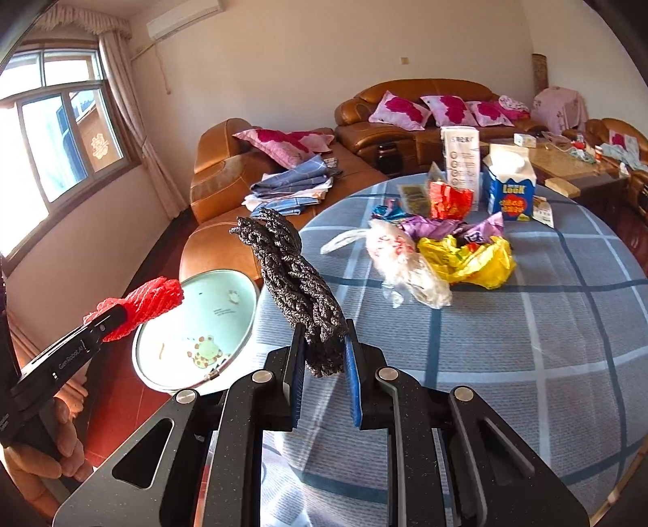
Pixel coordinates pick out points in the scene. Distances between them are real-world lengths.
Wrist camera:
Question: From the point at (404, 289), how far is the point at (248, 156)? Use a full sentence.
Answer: The actual distance between the point at (404, 289) and the point at (248, 156) is close to 131 cm.

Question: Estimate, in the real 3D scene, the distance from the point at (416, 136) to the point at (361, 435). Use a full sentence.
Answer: The point at (361, 435) lies at a distance from the point at (416, 136) of about 198 cm.

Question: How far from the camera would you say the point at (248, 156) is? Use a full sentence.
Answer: From the viewpoint of this photo, the point at (248, 156) is 127 cm away.

